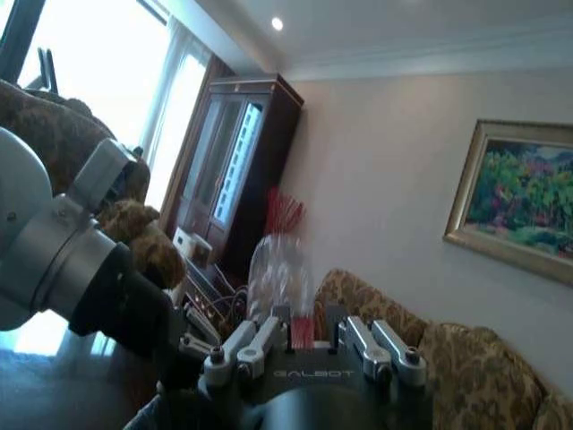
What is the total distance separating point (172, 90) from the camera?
3.972m

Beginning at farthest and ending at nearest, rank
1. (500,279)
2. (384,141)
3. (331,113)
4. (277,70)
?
(277,70), (331,113), (384,141), (500,279)

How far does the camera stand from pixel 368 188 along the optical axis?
2401 mm

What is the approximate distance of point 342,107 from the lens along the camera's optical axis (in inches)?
111.99

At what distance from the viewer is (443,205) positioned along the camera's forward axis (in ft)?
6.409

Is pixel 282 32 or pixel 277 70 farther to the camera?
pixel 277 70

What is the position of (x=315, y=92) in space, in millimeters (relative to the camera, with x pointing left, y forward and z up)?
(-301, 3183, 1038)

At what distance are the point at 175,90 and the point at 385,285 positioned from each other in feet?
11.125

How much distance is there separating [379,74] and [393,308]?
1.647m

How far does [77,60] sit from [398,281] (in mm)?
3873

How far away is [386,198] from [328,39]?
1.453 m

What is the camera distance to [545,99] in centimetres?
170.2

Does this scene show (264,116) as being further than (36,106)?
Yes

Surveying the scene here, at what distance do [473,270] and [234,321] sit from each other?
4.806ft

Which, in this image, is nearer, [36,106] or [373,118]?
[36,106]

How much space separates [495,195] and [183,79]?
3.798 meters

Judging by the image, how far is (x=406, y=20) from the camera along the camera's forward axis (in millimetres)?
2264

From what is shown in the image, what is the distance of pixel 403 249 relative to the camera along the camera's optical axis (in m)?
2.075

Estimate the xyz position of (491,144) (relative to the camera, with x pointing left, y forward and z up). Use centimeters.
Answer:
(-128.6, 181.5, 35.2)

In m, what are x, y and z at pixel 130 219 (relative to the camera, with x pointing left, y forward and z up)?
(0.907, 1.667, 0.001)

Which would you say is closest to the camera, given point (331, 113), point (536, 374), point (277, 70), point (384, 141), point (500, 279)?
point (536, 374)

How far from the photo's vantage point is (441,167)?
202.3 cm

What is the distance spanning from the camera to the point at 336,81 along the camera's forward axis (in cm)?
300.1
